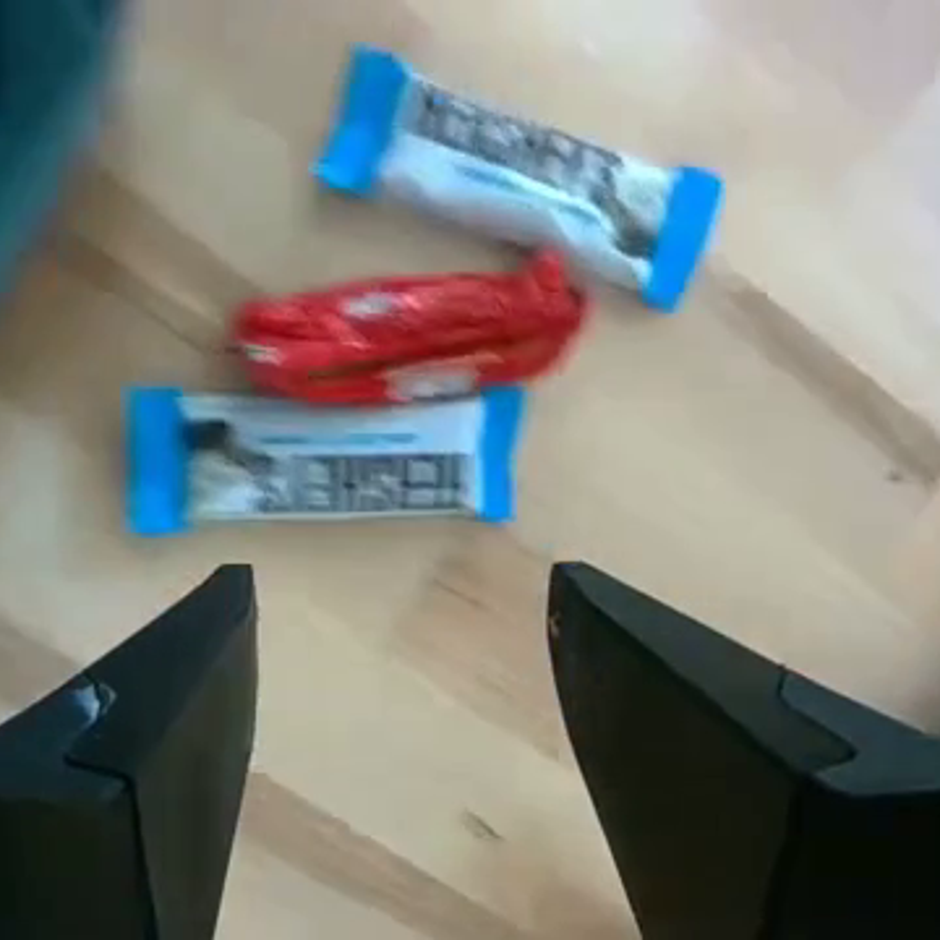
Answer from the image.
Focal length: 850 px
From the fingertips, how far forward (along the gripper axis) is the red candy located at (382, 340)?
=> 9.1 centimeters
